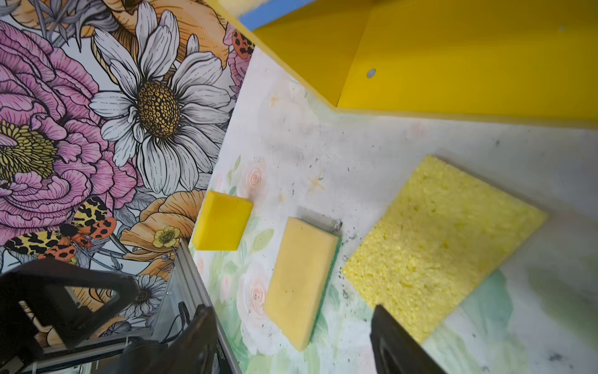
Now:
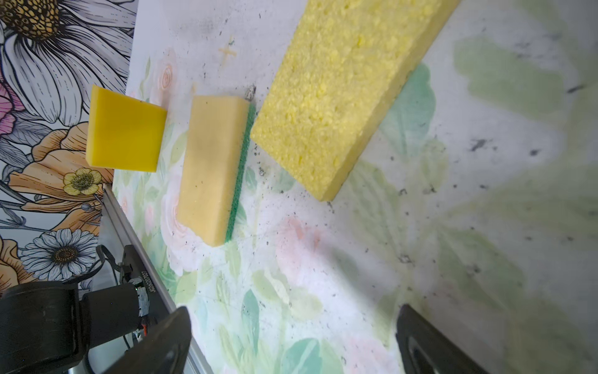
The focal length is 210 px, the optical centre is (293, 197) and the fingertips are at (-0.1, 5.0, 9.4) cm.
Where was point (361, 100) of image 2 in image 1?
[448, 289]
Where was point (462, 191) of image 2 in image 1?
out of view
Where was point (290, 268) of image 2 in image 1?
out of view
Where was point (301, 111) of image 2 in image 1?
[392, 273]
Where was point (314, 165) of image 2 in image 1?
[403, 322]
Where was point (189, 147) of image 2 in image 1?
[281, 256]
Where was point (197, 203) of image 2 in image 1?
[286, 306]
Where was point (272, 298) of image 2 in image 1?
out of view
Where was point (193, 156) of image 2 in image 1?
[285, 265]
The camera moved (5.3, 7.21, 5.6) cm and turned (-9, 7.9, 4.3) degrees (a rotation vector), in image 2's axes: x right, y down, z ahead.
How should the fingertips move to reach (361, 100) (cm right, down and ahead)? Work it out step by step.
Match in image 1: (448, 289)
Lens distortion: small, but non-square pixels can throw off triangulation
Depth ≈ 10.5 cm
Right of the camera ≈ 3.4 cm
Down from the camera ≈ -4.6 cm
Offset = (right, down, depth) − fingertips = (3.4, -4.6, 10.5) − (-0.1, 5.0, 9.4) = (3.5, -9.6, 1.1) cm
Between the fingers? no
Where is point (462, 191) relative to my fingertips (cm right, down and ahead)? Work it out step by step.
Match in image 1: out of view, so can't triangulate
Depth ≈ 9.2 cm
Right of the camera = (x − centre x) × depth ÷ focal length = (462 − 293) × 9.2 ÷ 210 = 7.4 cm
Down from the camera = (y − centre y) × depth ÷ focal length = (191 − 197) × 9.2 ÷ 210 = -0.3 cm
Offset = (right, down, depth) − fingertips = (7.4, -0.3, 9.2) − (-0.1, 5.0, 9.4) = (7.5, -5.3, -0.2) cm
Between the fingers? no
